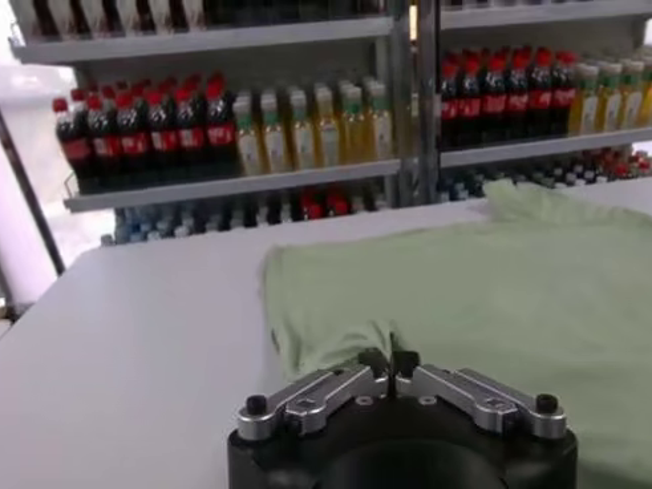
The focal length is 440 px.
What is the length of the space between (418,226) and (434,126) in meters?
0.523

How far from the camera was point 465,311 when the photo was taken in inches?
17.93

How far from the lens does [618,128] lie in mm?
1244

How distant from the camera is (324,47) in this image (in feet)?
4.472

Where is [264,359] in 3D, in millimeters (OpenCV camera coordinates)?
(-59, 113, 433)

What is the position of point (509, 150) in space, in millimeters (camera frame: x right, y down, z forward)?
(533, -272, 1226)

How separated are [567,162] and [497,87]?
48.0 cm

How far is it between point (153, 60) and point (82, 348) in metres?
1.107

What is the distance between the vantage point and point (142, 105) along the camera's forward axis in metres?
1.142

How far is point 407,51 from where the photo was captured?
1036 mm

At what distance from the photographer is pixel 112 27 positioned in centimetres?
107.1

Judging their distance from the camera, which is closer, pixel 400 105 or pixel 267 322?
pixel 267 322

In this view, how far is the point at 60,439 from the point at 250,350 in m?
0.169

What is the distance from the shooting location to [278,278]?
0.547 metres

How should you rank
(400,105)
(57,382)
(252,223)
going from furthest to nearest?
(252,223) > (400,105) > (57,382)

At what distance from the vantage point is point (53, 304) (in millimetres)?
573

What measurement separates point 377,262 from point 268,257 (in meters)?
0.148

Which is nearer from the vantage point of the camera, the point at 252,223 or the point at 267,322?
the point at 267,322

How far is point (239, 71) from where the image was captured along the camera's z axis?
1.373 metres

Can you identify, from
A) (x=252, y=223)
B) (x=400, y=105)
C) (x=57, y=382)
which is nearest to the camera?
(x=57, y=382)

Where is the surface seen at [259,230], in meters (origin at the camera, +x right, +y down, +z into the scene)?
(-0.104, -0.022, 0.705)

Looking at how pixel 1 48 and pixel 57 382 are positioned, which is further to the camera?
pixel 1 48

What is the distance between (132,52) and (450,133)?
2.737 feet
